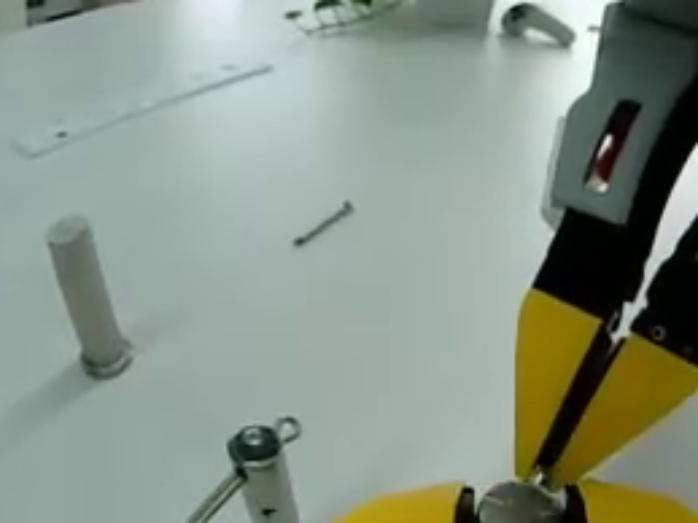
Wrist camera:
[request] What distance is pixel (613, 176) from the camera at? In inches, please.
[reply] 5.0 inches
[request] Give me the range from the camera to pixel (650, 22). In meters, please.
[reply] 0.126 meters
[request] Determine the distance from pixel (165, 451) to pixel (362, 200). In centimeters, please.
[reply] 20.8 centimeters
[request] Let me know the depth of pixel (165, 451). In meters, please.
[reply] 0.202 meters
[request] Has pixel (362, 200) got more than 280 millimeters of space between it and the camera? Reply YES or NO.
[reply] YES
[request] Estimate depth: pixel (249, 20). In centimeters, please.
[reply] 83.0 centimeters
